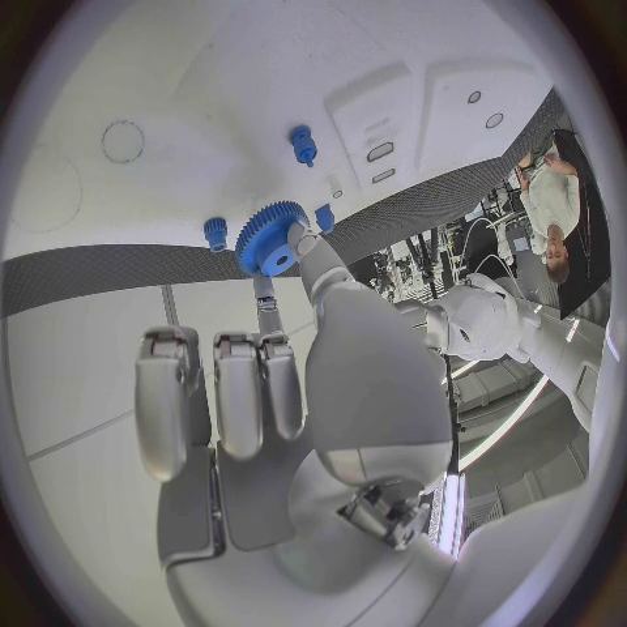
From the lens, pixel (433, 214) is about 0.342 m away.
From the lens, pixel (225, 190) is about 0.116 m away.
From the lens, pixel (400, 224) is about 0.359 m away.
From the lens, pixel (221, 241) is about 0.148 m away.
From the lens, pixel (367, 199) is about 0.210 m away.
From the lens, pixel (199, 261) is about 0.220 m away.
